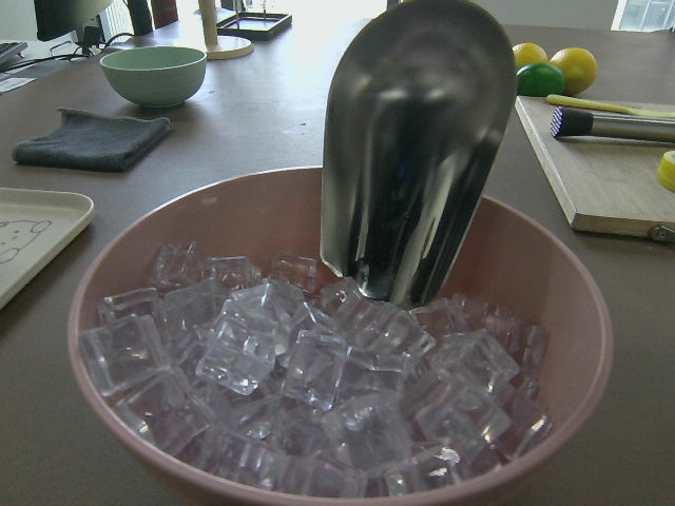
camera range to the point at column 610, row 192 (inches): 17
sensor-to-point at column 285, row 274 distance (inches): 12
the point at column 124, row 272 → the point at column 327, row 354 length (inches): 4
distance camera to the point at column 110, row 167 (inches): 19
